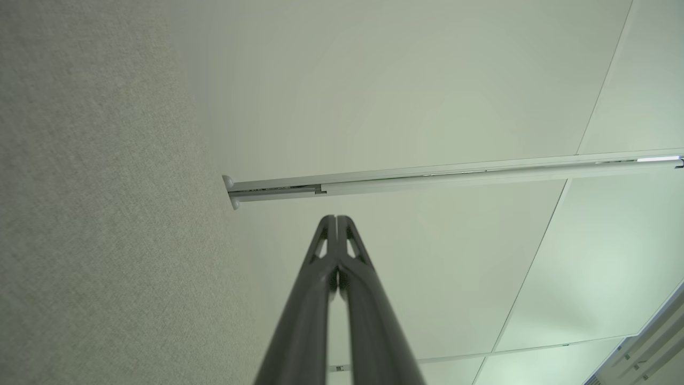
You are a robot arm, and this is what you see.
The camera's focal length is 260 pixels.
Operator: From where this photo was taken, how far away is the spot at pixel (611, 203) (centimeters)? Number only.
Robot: 80.8
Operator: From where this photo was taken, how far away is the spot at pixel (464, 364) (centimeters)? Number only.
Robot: 124.2
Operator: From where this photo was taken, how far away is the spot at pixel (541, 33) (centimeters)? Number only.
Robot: 55.5
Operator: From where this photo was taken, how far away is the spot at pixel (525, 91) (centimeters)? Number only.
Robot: 62.0
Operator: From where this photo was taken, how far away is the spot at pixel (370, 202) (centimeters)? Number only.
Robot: 79.0
